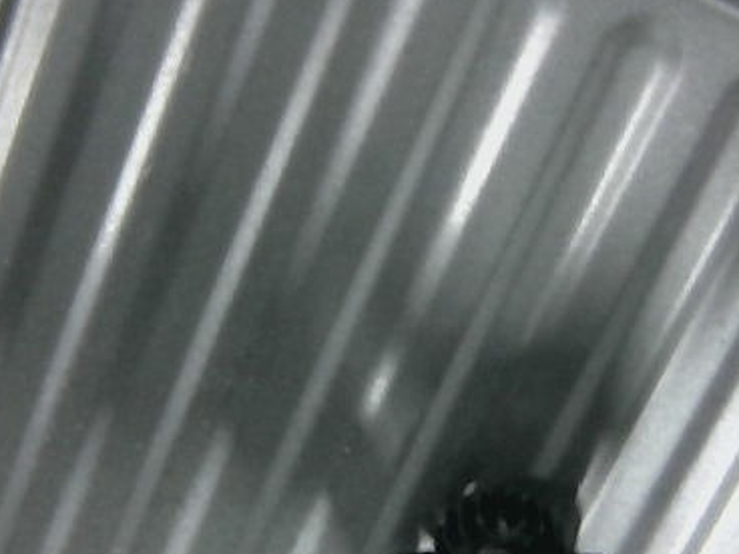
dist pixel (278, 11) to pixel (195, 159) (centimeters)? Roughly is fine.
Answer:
Roughly 3 centimeters in a straight line.
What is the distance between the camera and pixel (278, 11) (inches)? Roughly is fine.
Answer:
6 inches.
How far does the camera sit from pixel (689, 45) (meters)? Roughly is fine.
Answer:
About 0.13 meters.
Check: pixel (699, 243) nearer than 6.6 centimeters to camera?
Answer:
no
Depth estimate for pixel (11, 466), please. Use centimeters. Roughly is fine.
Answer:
The depth is 16 centimeters.
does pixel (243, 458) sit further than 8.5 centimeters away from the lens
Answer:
yes
